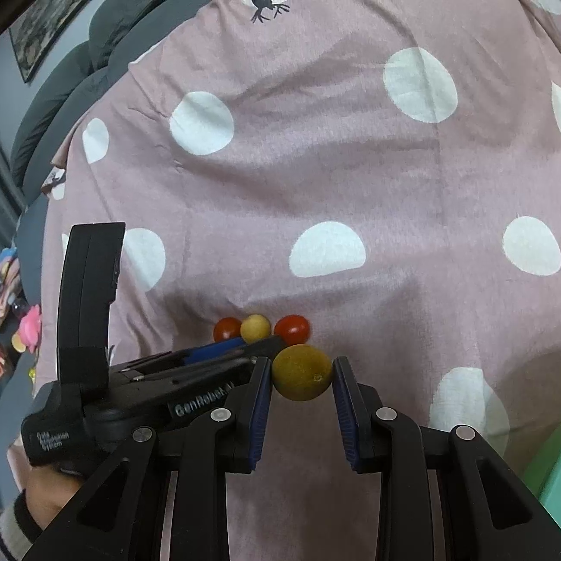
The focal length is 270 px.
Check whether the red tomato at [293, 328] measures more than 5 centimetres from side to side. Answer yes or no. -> no
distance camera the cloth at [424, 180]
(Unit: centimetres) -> That's 20.3 centimetres.
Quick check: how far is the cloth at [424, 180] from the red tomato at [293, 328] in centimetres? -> Around 17.2 centimetres.
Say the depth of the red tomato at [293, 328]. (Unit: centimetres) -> I'd estimate 19.7 centimetres.
